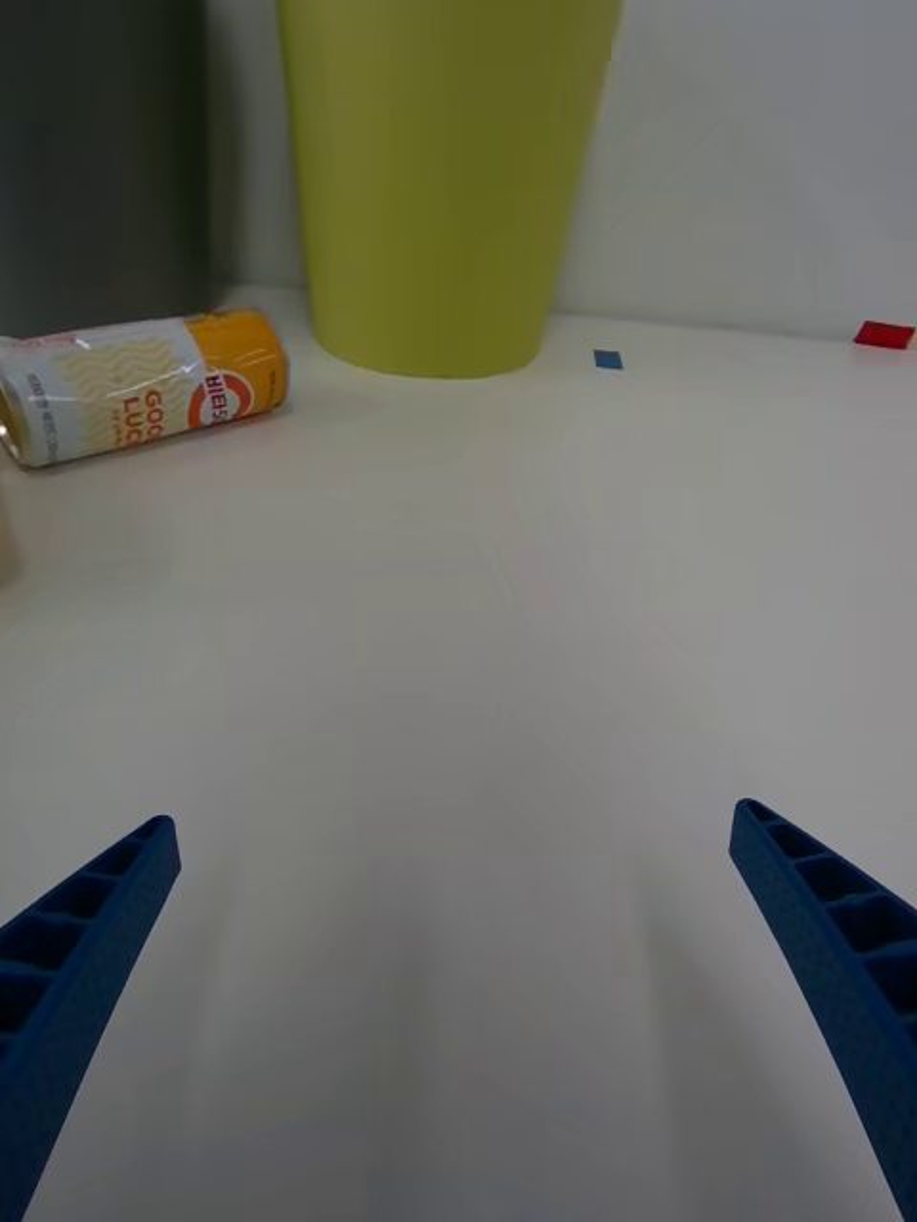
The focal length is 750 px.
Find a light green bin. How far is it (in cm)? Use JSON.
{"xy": [438, 184], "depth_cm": 39.5}
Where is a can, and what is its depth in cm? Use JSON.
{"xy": [48, 401], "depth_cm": 31.1}
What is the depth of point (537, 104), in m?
0.38
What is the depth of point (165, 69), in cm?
40.9
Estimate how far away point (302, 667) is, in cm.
24.6
